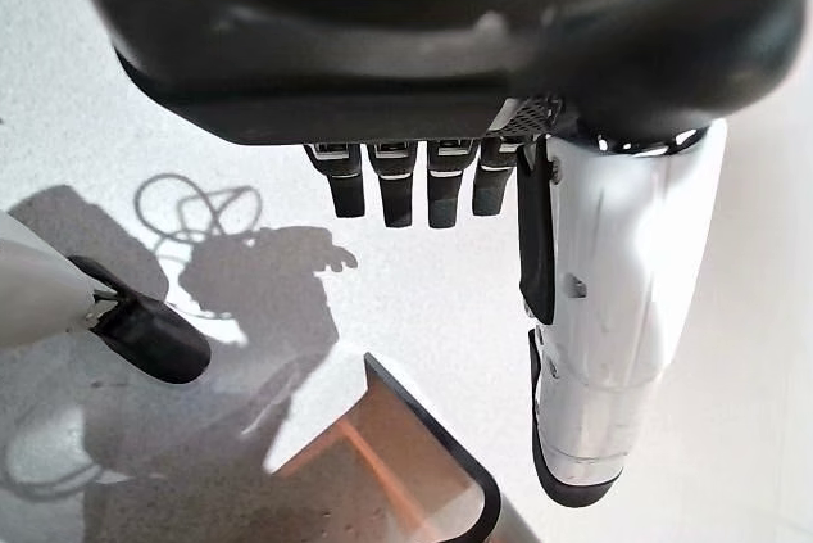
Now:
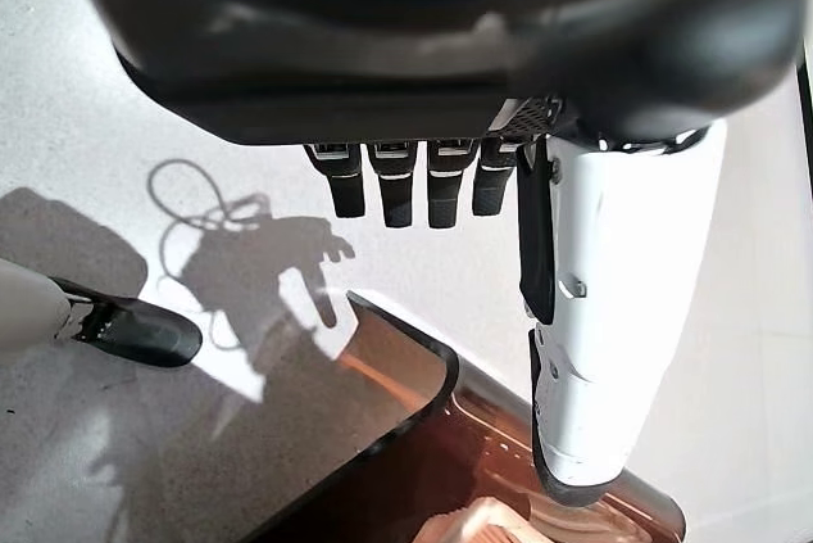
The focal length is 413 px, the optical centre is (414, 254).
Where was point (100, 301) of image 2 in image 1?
[126, 296]
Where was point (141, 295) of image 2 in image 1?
[166, 301]
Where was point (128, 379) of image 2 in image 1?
[120, 382]
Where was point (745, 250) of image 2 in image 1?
[782, 426]
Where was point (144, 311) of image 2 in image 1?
[164, 317]
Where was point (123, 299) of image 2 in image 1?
[149, 299]
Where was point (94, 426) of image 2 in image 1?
[67, 423]
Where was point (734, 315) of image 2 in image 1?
[759, 494]
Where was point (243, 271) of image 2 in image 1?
[271, 303]
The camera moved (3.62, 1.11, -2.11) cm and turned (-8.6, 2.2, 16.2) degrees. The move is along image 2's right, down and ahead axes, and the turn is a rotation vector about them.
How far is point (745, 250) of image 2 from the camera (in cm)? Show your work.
In image 1: (782, 426)
Lens distortion: small
Without the rotation = (782, 426) rotated by (8.6, -2.2, -16.2) degrees = (767, 255)
Parallax in x = 767 - 745 = 22 px
Pixels from centre = 767 - 414 = 353 px
Depth = (focal length × move right - pixels from centre × move ahead) / parallax = (413 × 3.62 - 353 × (-2.11)) / 22 = (1495.06 - (-744.83)) / 22 = 2239.89 / 22 = 101.8 cm
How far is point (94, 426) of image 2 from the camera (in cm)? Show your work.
In image 1: (67, 423)
Lens distortion: small
Without the rotation = (67, 423) rotated by (8.6, -2.2, -16.2) degrees = (114, 446)
Parallax in x = 114 - 94 = 20 px
Pixels from centre = 114 - 414 = -300 px
Depth = (focal length × move right - pixels from centre × move ahead) / parallax = (413 × 3.62 - (-300) × (-2.11)) / 20 = (1495.06 - 633) / 20 = 862.06 / 20 = 43.1 cm
